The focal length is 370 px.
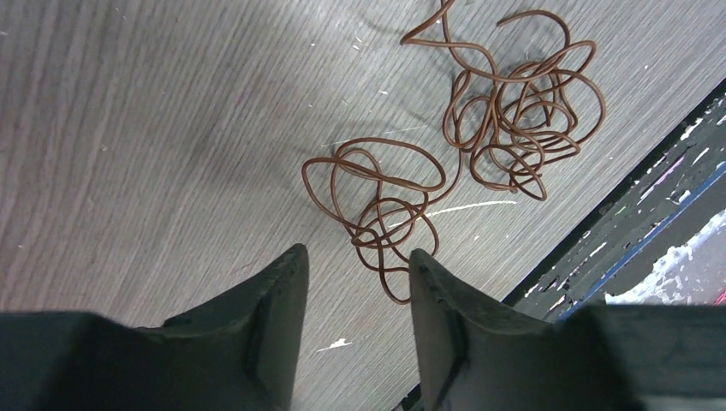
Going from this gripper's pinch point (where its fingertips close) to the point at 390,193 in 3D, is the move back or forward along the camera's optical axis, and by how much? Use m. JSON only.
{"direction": "forward", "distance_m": 0.040}

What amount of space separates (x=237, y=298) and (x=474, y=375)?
0.06 meters

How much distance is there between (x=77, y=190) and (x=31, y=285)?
55 mm

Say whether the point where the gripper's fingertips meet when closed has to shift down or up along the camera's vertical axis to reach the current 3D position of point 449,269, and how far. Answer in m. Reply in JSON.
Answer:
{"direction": "down", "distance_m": 0.021}

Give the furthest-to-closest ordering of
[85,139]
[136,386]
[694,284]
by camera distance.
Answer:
1. [694,284]
2. [85,139]
3. [136,386]

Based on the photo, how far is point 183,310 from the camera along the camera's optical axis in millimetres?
193

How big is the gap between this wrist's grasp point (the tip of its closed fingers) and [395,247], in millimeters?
66

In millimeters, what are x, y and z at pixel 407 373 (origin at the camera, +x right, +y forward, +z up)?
(35, 294, -132)

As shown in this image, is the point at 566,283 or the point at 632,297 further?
the point at 632,297

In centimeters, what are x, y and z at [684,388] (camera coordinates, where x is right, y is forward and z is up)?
(2.7, 3.1, -1.5)

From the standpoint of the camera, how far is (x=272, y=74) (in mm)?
142

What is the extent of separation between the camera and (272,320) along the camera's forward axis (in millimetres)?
91

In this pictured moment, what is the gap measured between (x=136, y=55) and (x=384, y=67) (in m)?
0.09

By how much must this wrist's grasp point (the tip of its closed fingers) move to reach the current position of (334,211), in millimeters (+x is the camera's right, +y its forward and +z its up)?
(-12, 37, 16)

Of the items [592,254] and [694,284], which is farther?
[694,284]

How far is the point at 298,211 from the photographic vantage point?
0.18m

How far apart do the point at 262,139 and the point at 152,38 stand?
0.05m

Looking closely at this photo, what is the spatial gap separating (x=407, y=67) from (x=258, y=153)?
73mm

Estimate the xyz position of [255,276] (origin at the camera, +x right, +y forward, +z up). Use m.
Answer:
(-0.031, 0.108, -0.020)

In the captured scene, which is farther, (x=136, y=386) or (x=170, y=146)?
(x=170, y=146)

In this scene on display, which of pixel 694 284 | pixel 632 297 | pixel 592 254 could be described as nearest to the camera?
pixel 592 254

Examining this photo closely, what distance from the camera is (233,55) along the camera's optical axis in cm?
13.4

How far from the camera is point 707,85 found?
0.21m

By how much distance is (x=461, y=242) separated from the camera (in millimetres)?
225

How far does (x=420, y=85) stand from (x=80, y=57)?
4.95 inches

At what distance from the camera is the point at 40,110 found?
127 mm

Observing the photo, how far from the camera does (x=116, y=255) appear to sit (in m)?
0.17
